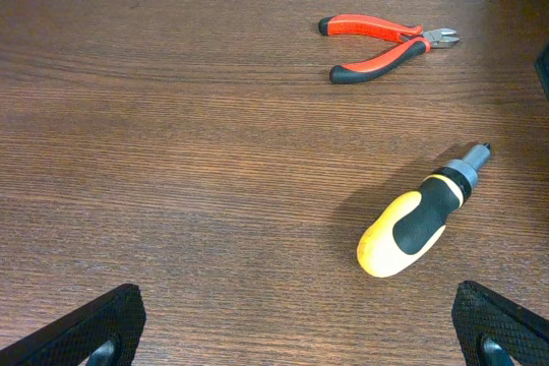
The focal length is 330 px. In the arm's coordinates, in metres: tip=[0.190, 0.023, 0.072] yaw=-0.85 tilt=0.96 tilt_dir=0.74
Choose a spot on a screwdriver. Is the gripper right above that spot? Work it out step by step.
Screwdriver: pixel (407, 229)
Going straight down, the gripper lands at: (304, 329)
Gap right in the picture: about 0.051 m
Gap up in the picture: about 0.043 m
Picture right, in the arm's axes = (cos(yaw), sin(yaw)) = (cos(-0.85), sin(-0.85)) = (0.660, -0.751)
Picture up, in the arm's axes = (-sin(yaw), cos(yaw)) = (0.751, 0.660)
Move = gap right * picture right + gap up * picture up = 0.051 * (0.660, -0.751) + 0.043 * (0.751, 0.660) = (0.066, -0.010) m
New position = tip + move = (0.190, 0.023) + (0.066, -0.010) = (0.256, 0.013) m
Length of the move = sqrt(0.066^2 + (-0.010)^2) = 0.067 m
Lined up (within 0.02 m)? 0.067 >= 0.02, so no
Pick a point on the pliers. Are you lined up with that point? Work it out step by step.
Pliers: pixel (418, 41)
Going straight down, the gripper lands at: (304, 329)
Gap right in the picture: about 0.088 m
Gap up in the picture: about 0.201 m
Picture right, in the arm's axes = (cos(yaw), sin(yaw)) = (cos(-0.85), sin(-0.85)) = (0.660, -0.751)
Picture up, in the arm's axes = (-sin(yaw), cos(yaw)) = (0.751, 0.660)
Move = gap right * picture right + gap up * picture up = 0.088 * (0.660, -0.751) + 0.201 * (0.751, 0.660) = (0.209, 0.067) m
New position = tip + move = (0.190, 0.023) + (0.209, 0.067) = (0.399, 0.090) m
Length of the move = sqrt(0.209^2 + 0.067^2) = 0.219 m
Lined up (within 0.02 m)? 0.219 >= 0.02, so no
